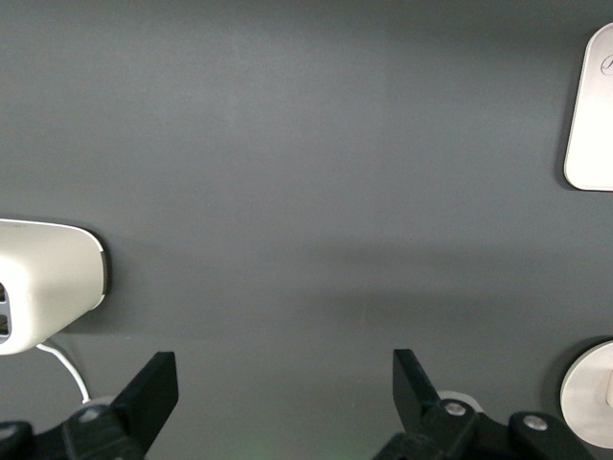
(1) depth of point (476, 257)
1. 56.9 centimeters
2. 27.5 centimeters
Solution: 1
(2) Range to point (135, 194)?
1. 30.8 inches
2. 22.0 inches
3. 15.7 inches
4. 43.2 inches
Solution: 2
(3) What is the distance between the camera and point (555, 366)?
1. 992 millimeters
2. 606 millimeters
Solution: 2
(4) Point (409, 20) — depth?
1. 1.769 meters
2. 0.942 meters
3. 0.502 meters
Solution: 3
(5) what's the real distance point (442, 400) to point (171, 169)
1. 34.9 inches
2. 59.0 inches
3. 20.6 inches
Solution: 3
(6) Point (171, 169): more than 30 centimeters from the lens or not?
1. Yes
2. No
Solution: 1
